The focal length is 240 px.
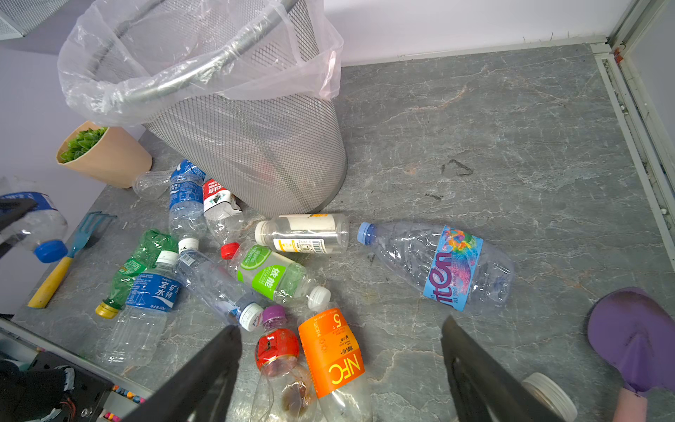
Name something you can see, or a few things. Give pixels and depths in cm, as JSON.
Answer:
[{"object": "bin", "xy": [255, 146], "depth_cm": 27.3}]

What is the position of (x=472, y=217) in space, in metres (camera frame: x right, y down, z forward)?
(0.200, 0.020, 0.362)

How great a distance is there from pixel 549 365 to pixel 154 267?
0.608 meters

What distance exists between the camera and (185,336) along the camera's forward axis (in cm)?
39.0

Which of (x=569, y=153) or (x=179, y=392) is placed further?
(x=569, y=153)

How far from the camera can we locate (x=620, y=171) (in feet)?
1.114

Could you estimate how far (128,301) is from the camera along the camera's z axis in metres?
0.372

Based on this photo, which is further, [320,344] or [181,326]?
[181,326]

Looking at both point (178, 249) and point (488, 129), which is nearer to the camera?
point (488, 129)

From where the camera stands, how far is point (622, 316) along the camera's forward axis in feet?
0.847

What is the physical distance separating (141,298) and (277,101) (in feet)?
1.203

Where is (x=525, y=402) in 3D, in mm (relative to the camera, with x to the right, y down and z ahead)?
(45, 46, 58)

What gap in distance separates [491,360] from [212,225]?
1.449 feet

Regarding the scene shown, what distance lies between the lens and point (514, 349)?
0.280 meters

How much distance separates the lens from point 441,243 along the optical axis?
0.304 m

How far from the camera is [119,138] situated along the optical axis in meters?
0.545

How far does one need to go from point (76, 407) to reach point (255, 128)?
1.666ft

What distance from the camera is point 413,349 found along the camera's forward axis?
30.4cm
